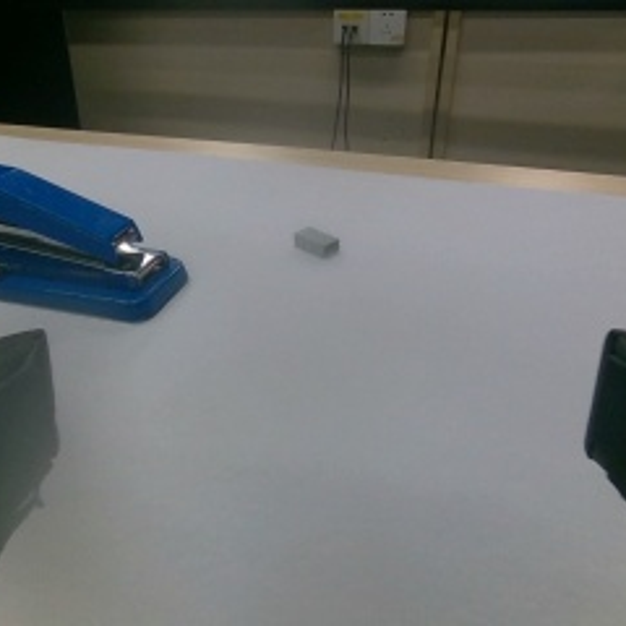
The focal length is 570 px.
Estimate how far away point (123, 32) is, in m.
1.54
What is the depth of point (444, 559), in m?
0.16
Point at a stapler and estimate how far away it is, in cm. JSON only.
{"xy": [48, 251], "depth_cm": 28.5}
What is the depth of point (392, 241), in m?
0.32
